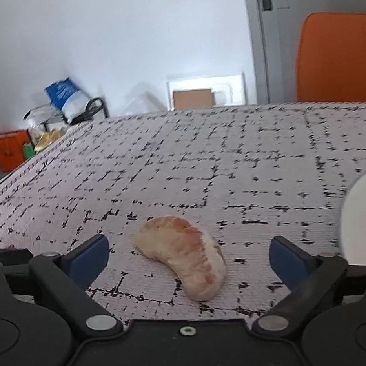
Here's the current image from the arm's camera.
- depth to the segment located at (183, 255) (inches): 7.7
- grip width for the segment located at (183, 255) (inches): 1.5
